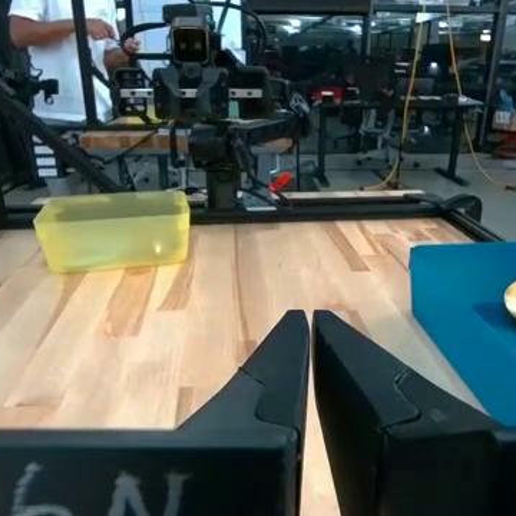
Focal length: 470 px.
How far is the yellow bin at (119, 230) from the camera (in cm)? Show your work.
Real size ≈ 16.0 cm
Opposite edges: (38, 236), (188, 225)
Apparent size = sqrt((188 - 38)^2 + (236 - 225)^2) = 150 px
Depth = focal length * real size / apparent size = 470 * 16.0 / 150 = 50.1 cm
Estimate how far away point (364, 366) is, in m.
0.077
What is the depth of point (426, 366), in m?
0.359
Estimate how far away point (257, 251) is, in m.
0.554
